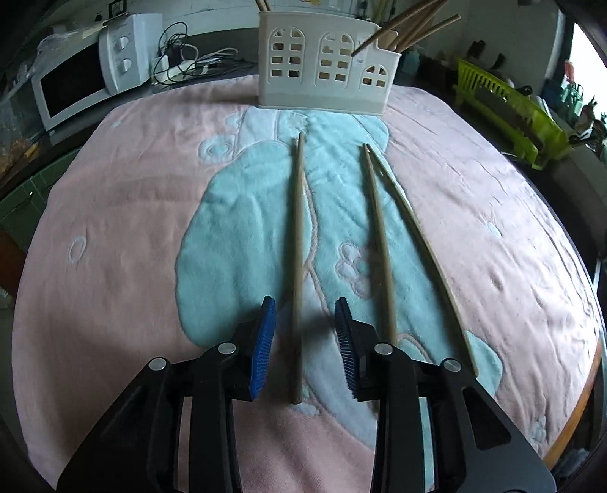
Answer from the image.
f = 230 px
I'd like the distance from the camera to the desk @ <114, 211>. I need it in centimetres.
15.2 centimetres
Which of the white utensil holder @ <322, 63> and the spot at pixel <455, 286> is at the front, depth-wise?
the spot at pixel <455, 286>
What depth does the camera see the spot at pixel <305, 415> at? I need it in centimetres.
9.6 centimetres
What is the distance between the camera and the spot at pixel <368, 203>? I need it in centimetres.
18.3 centimetres
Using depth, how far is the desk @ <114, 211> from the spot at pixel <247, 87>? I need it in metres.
0.314 metres
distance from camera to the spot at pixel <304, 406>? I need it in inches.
3.9 inches
